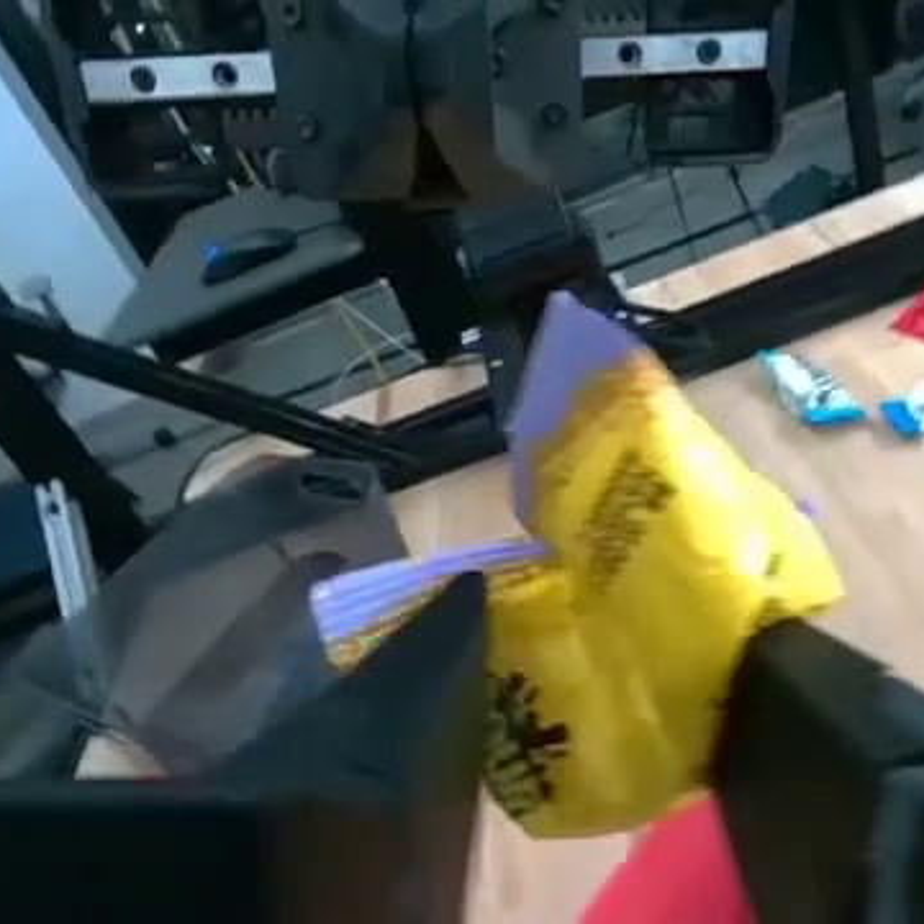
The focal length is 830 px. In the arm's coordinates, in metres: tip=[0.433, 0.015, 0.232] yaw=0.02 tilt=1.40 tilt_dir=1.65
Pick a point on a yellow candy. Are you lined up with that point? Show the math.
Yellow candy: pixel (645, 578)
Spot straight below the gripper: (598, 602)
Offset right in the image ~ 0.009 m
Offset up in the image ~ -0.015 m, after correcting for the viewing angle (in raw pixels, the point is above the landing spot)
Image right, in the arm's axes = (cos(yaw), sin(yaw)) = (cos(0.02), sin(0.02)) = (1.000, 0.020)
Image up, in the arm's axes = (-sin(yaw), cos(yaw)) = (-0.020, 1.000)
Move = offset right * image right + offset up * image up = 0.009 * (1.000, 0.020) + (-0.015) * (-0.020, 1.000) = (0.009, -0.015) m
Goal = tip + move = (0.433, 0.015) + (0.009, -0.015) = (0.442, 0.000) m
Distance to move = sqrt(0.009**2 + (-0.015)**2) = 0.017 m
Lined up (within 0.02 m)? 0.017 < 0.02, so yes
